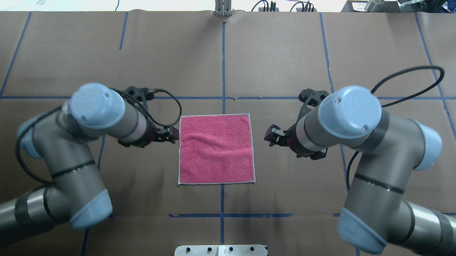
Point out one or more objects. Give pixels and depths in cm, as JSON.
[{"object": "grey aluminium post", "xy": [223, 8], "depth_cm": 98.9}]
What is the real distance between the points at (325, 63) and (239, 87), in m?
0.35
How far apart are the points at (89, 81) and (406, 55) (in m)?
1.22
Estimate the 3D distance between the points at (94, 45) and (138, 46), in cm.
17.4
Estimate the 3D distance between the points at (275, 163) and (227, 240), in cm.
28.2
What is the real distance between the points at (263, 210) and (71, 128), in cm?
56.2
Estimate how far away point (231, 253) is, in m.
0.71
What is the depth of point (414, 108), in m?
0.89
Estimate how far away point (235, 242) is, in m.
0.73
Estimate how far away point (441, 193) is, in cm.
79.1
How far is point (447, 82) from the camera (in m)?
0.93
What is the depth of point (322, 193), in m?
0.79
